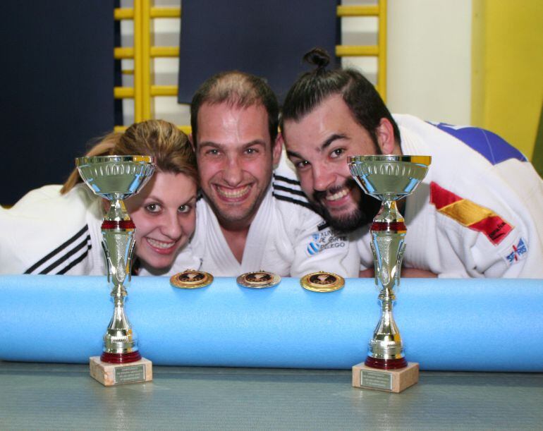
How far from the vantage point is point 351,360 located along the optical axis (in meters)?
1.38

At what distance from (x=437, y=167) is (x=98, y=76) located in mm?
1999

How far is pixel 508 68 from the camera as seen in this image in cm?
305

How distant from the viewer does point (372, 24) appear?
11.4 feet

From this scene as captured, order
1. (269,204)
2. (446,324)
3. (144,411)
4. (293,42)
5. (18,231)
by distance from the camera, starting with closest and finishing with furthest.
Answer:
(144,411) → (446,324) → (18,231) → (269,204) → (293,42)

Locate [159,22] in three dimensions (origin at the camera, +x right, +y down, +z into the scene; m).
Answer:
(-0.60, -1.04, 3.56)

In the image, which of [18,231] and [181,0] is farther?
[181,0]

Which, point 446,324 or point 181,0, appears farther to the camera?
point 181,0

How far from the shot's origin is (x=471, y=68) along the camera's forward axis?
334 cm

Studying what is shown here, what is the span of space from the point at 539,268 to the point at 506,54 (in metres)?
1.49

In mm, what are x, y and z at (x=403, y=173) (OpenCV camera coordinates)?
(252, -81, 1255)

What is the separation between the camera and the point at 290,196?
215cm

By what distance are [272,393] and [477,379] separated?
433mm

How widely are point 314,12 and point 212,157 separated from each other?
149 cm

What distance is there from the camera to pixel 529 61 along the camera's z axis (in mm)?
2990

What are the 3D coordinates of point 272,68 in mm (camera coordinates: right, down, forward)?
(5, -727, 3250)

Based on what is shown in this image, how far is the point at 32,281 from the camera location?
1467 mm

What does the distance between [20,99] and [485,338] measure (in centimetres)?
283

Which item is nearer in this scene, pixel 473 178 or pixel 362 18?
pixel 473 178

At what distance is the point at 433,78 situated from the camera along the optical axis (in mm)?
3369

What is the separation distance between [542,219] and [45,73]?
2515 mm

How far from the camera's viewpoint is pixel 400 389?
4.06ft

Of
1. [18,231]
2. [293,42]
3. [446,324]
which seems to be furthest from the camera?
[293,42]
